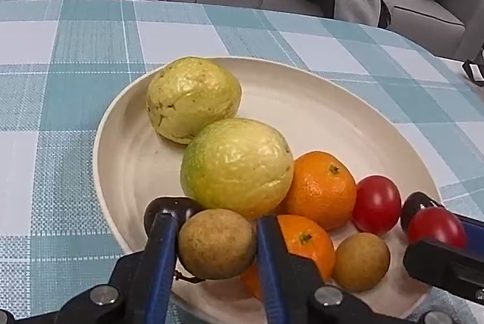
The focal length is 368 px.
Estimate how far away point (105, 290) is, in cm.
8.1
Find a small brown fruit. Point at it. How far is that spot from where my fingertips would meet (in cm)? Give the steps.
Where the fingertips would meet: pixel (215, 225), depth ≈ 13.1 cm
Small brown fruit: pixel (218, 244), depth ≈ 11.2 cm
Forward = object depth − fingertip depth = 11.2 − 13.1 = -1.9 cm
Right of the fingertips ≈ 0.1 cm
Down from the fingertips ≈ 0.1 cm
Straight-line distance = √(forward² + right² + down²) = √((-1.9)² + 0.1² + 0.1²) = 1.9 cm
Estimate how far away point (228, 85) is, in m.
0.192
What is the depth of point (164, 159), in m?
0.200
